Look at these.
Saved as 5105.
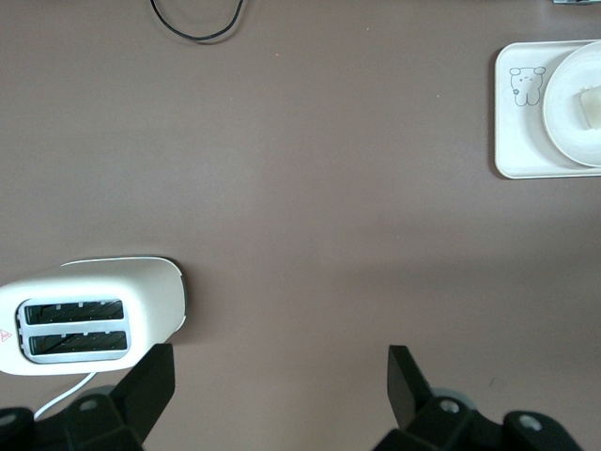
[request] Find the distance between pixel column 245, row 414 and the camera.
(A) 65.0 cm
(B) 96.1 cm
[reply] A
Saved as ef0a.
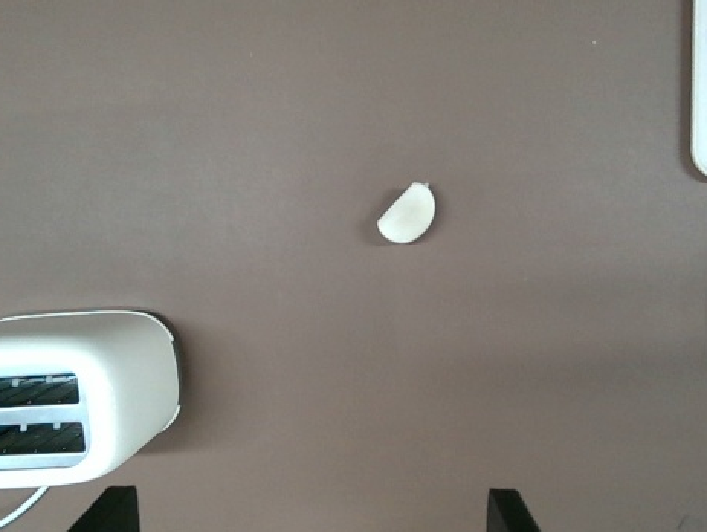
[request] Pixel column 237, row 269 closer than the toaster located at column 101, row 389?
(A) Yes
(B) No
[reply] B
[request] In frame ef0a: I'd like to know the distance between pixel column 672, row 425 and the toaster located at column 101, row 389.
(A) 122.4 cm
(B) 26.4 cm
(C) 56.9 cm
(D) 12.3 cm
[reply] C
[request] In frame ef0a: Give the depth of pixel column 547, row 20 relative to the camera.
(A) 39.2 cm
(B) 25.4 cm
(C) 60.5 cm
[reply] C
